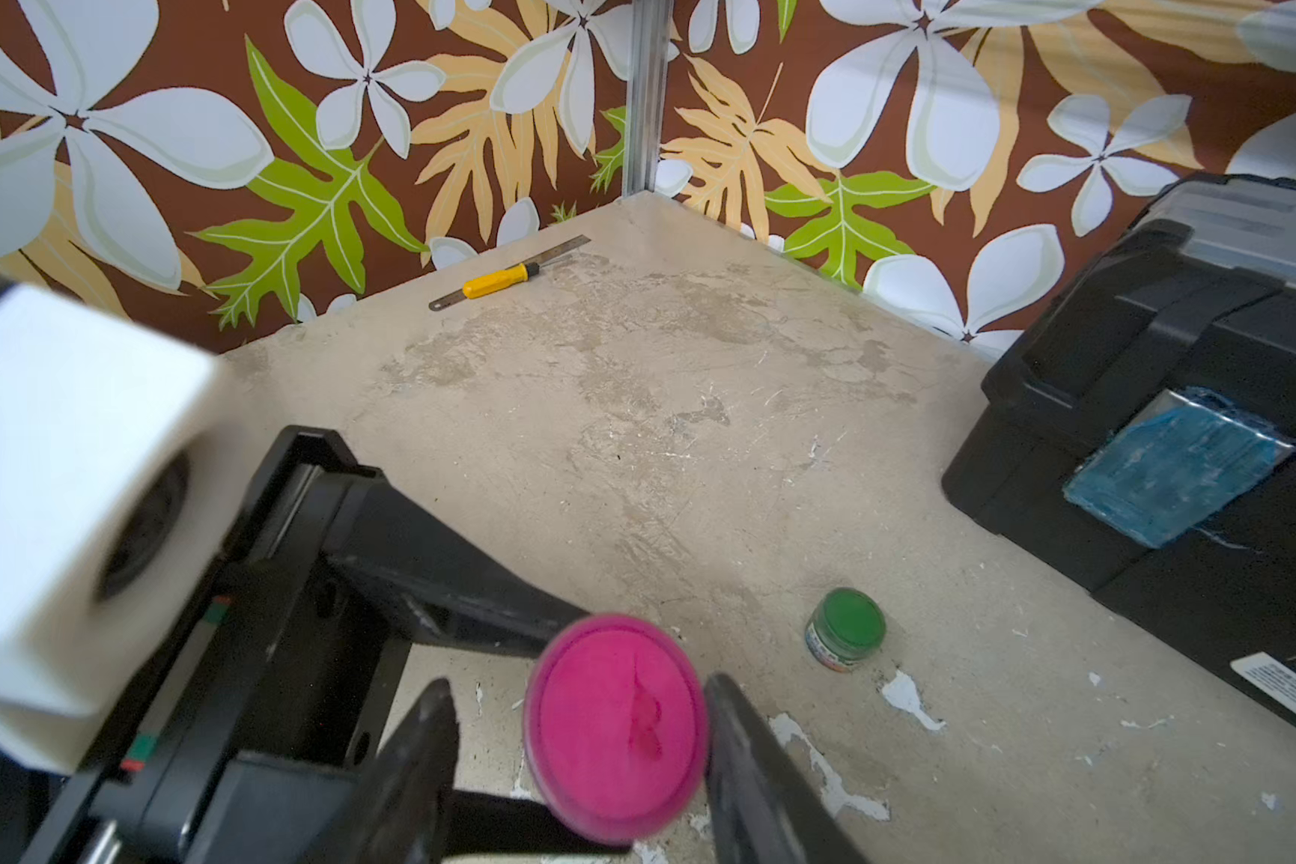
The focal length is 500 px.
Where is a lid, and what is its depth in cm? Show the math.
Position in the image: (617, 727)
Edges: (529, 766), (702, 689)
Apparent size = √((702 - 529)² + (766 - 689)²) = 189 px
Physical size ≈ 3.3 cm
Depth = focal length × physical size / apparent size = 500 × 3.3 / 189 = 8.7 cm
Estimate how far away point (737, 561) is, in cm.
34.1
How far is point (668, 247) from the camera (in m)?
0.624
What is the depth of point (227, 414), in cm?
6.2
